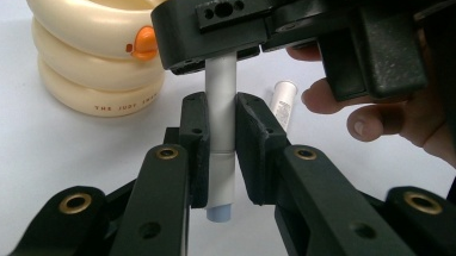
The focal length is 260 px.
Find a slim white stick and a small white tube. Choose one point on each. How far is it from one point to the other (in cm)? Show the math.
Slim white stick: pixel (221, 66), depth ≈ 9.2 cm
Small white tube: pixel (285, 89), depth ≈ 28.7 cm
Difference in the image plane ≈ 8.6 cm
Depth difference = 28.7 − 9.2 = 19.5 cm
Total distance = √(difference in the image plane² + depth difference²) = √(8.6² + 19.5²) = 21.3 cm
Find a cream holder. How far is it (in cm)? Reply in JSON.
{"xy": [102, 72], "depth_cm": 16.7}
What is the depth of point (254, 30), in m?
0.09
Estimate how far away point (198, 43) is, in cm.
9.3
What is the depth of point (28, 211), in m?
0.16
